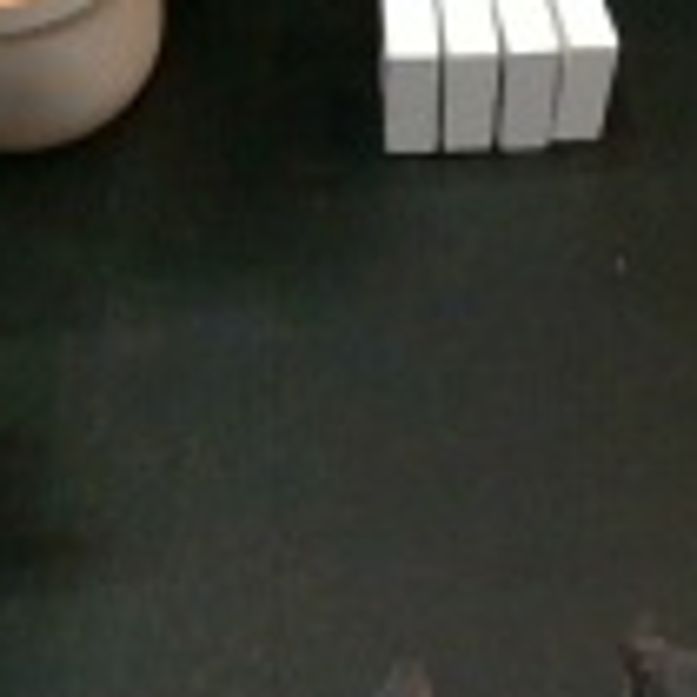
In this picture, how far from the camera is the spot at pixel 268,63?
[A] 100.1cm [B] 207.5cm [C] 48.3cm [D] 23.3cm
[C] 48.3cm
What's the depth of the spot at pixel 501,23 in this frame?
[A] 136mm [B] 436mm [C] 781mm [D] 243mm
[B] 436mm
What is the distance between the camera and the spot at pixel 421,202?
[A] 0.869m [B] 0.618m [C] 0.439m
[C] 0.439m
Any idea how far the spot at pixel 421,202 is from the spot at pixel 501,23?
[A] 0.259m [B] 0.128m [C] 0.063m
[C] 0.063m
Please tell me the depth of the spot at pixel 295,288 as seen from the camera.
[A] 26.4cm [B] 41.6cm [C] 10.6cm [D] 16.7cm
[B] 41.6cm
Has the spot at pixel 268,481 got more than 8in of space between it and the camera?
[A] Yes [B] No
[A] Yes
